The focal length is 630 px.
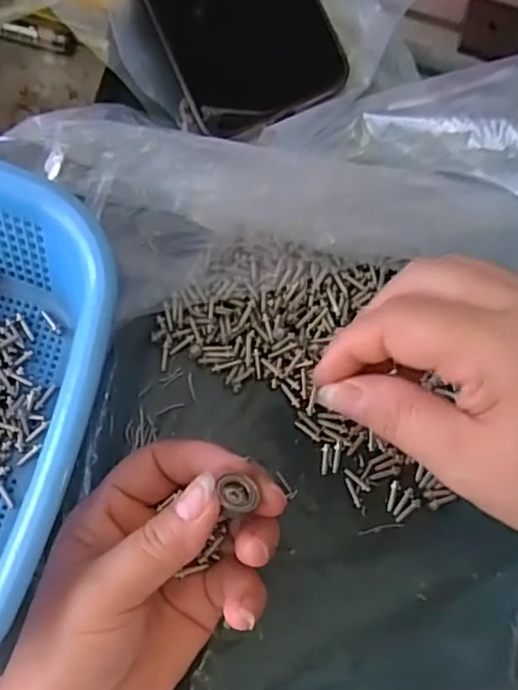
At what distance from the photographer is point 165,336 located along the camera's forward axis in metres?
0.31

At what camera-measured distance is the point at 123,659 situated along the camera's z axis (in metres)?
0.21

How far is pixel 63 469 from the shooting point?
22.0 centimetres

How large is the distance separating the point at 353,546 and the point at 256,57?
0.799 ft

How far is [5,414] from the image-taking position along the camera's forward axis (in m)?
0.28

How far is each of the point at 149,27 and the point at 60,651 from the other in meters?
0.30

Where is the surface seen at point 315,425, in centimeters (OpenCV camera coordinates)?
(2.7, 4.1, 31.3)

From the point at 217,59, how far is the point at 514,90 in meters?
0.14

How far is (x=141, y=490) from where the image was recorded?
250 millimetres

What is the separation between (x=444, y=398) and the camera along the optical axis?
24.0cm

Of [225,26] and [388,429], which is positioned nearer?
[388,429]

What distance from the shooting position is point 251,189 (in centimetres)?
27.4

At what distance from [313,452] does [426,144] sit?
14.4 cm

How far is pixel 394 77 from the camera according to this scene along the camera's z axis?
0.36 meters

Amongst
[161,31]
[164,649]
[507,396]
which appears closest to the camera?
[507,396]

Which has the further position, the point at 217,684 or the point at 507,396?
the point at 217,684

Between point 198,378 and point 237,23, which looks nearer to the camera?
point 198,378

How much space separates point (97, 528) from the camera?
239mm

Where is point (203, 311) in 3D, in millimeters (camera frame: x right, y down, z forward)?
(-29, -14, 319)

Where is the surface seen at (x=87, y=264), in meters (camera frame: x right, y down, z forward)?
(-0.068, -0.030, 0.247)

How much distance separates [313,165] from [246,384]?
0.10 meters

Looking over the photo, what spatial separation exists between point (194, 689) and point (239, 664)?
2.4 cm

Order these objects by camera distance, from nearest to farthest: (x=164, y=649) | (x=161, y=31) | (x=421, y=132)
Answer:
(x=164, y=649)
(x=421, y=132)
(x=161, y=31)
